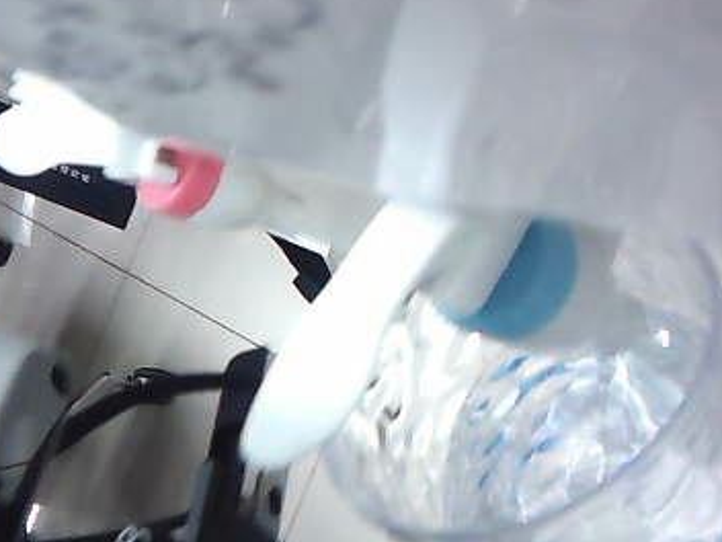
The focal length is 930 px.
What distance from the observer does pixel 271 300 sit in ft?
4.590

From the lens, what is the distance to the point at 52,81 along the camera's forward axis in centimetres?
13.6

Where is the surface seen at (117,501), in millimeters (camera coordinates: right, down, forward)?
(-403, 384, 1510)

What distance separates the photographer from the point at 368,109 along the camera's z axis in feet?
0.287

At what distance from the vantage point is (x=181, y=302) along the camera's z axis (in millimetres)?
1547

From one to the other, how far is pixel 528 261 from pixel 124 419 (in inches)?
58.98

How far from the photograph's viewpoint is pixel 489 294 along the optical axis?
15.0 cm

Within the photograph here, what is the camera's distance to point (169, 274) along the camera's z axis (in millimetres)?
1594

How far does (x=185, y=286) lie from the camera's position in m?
1.557

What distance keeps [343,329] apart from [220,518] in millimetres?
58

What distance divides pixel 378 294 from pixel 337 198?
5.12 inches

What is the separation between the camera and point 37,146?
0.227m

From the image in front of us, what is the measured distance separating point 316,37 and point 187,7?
12 millimetres

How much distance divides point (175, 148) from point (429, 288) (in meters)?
0.098

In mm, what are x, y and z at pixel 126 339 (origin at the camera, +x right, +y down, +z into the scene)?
(-418, 122, 1630)

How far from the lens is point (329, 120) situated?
9.6cm

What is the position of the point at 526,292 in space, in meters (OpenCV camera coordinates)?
(0.026, 0.003, 0.150)
